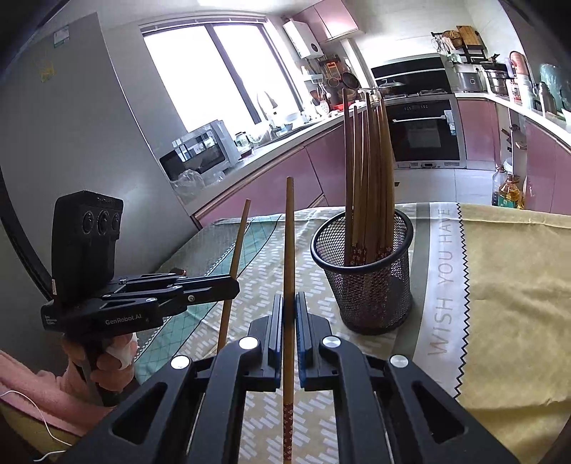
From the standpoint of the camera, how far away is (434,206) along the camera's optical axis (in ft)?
0.913

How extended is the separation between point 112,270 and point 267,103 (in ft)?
5.121

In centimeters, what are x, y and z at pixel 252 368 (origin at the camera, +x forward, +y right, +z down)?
(7.0, -1.2, 4.4)

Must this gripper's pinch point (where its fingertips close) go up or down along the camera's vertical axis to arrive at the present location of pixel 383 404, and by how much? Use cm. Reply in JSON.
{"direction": "down", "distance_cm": 1.9}

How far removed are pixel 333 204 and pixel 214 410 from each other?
1.383 m

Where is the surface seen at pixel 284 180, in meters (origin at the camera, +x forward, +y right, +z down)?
(1.022, -0.010, -0.319)

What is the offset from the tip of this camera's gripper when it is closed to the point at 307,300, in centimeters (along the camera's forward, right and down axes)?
(14.0, 2.4, 3.0)

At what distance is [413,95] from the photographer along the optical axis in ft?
4.916

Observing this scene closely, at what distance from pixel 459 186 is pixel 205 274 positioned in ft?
6.622

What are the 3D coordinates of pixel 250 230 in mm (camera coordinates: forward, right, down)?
(489, -83, -38)

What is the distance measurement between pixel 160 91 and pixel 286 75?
149.5 centimetres

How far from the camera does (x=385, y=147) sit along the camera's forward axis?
0.169 metres

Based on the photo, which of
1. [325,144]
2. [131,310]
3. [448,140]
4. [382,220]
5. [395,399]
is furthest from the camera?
[448,140]

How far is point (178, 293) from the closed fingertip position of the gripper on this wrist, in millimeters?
79

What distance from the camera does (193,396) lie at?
2.39 inches

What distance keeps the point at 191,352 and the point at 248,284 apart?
0.462 feet

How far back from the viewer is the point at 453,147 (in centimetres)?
153.0

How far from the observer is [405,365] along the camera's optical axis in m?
0.061

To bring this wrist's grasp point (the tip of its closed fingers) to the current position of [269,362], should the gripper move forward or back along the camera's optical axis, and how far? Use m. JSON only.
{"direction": "back", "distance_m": 0.056}

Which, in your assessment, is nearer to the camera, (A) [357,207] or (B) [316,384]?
(B) [316,384]

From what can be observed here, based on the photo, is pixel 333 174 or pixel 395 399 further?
pixel 333 174

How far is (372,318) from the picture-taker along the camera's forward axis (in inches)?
7.13

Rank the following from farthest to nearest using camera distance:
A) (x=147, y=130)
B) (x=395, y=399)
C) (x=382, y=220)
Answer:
(x=147, y=130) → (x=382, y=220) → (x=395, y=399)

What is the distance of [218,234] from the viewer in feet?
1.828

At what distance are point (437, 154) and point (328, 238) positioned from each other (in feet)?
7.543

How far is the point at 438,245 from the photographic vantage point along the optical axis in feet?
0.773

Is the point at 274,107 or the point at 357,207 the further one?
the point at 274,107
